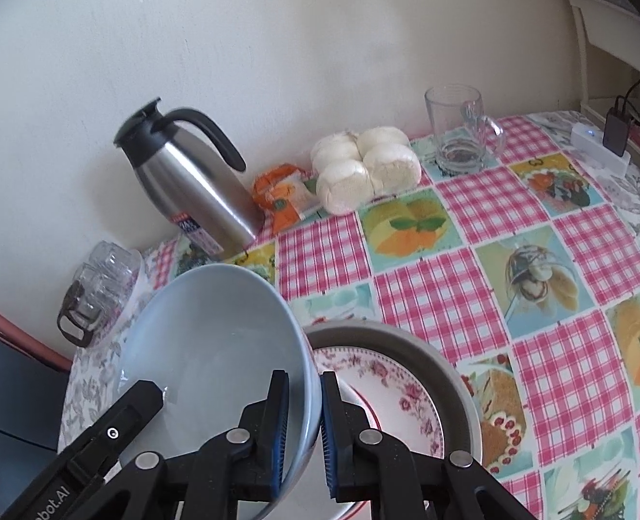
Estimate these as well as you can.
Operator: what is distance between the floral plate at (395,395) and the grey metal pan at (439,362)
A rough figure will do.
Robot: 48 mm
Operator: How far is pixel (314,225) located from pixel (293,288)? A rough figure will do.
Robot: 110 mm
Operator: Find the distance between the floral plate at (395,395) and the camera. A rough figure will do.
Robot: 223 mm
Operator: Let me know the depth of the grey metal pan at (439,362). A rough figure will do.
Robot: 207 mm
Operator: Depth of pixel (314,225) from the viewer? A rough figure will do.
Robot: 442 mm
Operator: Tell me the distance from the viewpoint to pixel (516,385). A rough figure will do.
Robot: 213 mm
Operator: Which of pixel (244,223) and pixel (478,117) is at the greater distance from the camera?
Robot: pixel (244,223)
